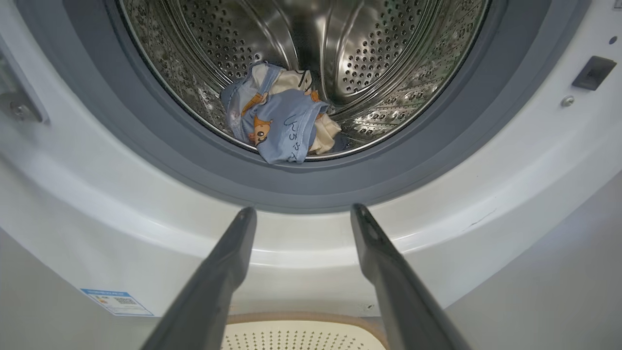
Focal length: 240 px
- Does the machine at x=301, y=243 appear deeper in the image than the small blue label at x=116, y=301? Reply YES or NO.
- NO
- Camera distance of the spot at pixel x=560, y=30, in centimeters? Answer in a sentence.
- From the lens, the spot at pixel x=560, y=30 is about 12.6 centimeters away.
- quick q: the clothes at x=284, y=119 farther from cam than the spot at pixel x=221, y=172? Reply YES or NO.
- YES
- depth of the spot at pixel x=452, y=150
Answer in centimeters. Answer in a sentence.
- Measured from the camera, the spot at pixel x=452, y=150 is 18.6 centimeters away.
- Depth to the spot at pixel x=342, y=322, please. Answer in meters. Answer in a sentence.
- The camera sees the spot at pixel x=342, y=322 at a depth of 0.305 meters.
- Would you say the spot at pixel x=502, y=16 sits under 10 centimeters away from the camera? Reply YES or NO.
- NO
